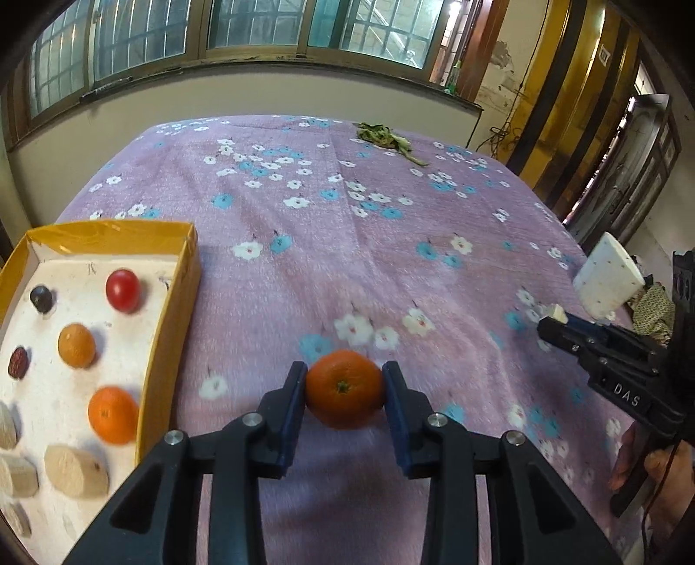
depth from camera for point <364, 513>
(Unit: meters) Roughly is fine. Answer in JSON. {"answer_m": 0.11}
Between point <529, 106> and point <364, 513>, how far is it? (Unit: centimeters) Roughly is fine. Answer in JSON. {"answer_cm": 168}
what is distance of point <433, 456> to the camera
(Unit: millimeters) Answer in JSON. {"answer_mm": 66}
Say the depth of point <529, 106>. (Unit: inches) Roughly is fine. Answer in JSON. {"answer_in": 34}
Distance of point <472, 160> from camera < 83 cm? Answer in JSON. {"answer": true}
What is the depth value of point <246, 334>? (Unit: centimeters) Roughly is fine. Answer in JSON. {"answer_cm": 17}
